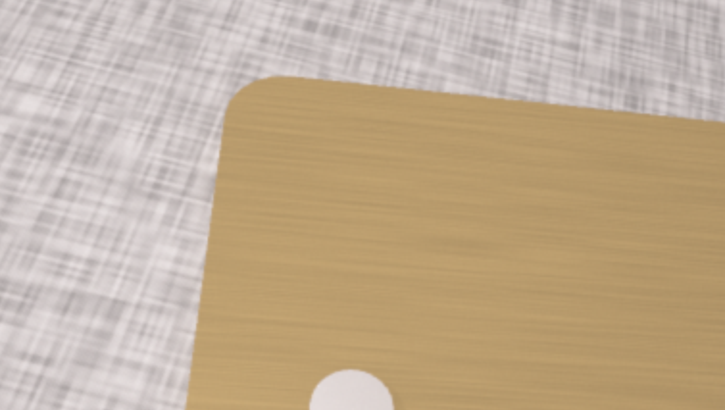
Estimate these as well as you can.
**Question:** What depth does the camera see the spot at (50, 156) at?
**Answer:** 23.7 cm

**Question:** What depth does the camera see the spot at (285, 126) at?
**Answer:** 24.8 cm

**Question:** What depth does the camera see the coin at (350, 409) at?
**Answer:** 20.1 cm

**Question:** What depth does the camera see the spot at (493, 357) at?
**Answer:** 21.5 cm

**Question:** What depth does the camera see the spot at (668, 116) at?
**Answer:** 26.6 cm

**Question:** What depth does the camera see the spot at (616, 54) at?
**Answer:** 28.0 cm

